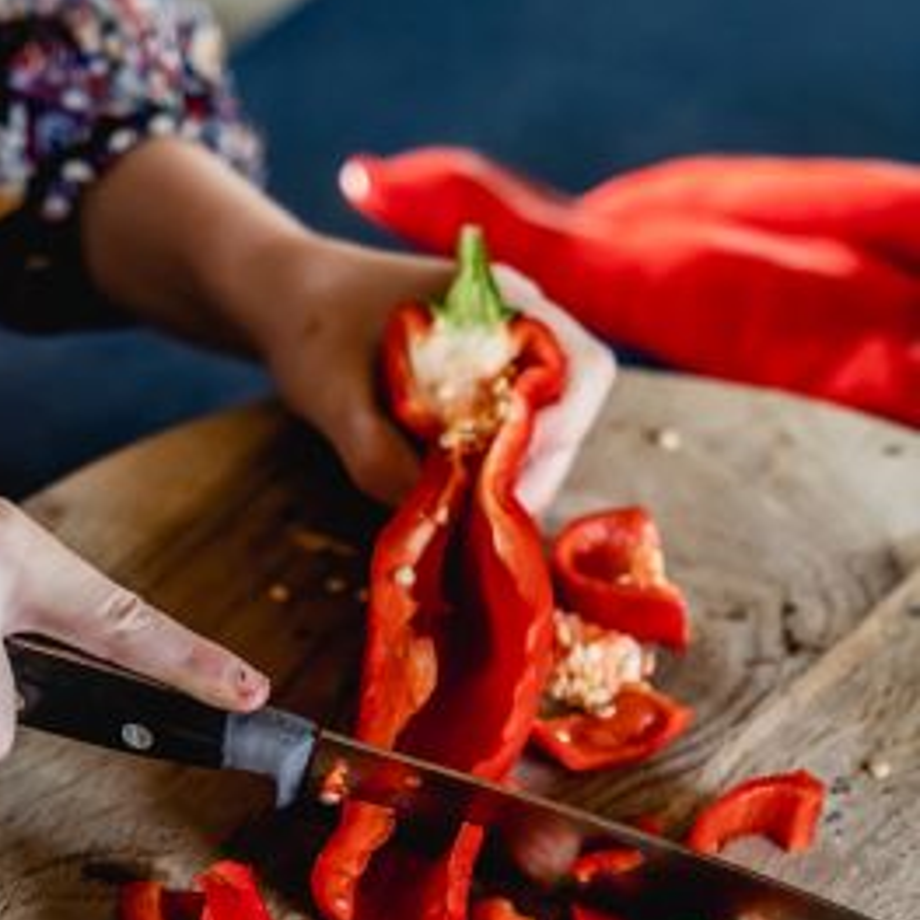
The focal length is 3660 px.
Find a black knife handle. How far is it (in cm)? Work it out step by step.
Pixel: (155, 718)
Edge pixels: (12, 669), (309, 760)
Span in the image = sqrt((309 - 12)^2 + (760 - 669)^2) = 311 px
Physical span: about 7.2 cm
Distance from the camera = focal length * physical span / span in the image = 3660 * 7.2 / 311 = 84.7 cm
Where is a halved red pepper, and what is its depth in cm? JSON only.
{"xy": [453, 589], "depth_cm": 92.6}
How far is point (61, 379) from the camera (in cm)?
121.6
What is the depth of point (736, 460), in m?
1.00
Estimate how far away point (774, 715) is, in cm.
91.5
